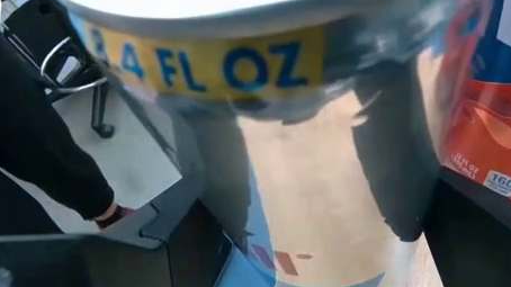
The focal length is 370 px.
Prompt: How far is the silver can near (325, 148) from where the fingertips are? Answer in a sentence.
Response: From the fingertips, the distance to the silver can near (325, 148) comes to 5.0 centimetres.

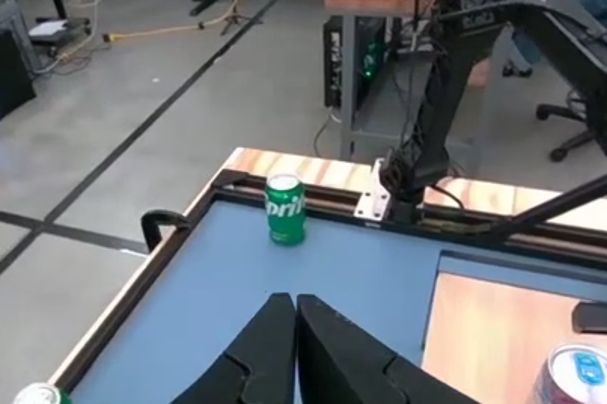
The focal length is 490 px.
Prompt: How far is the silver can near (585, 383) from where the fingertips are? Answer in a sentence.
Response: From the fingertips, the distance to the silver can near (585, 383) comes to 39.4 centimetres.

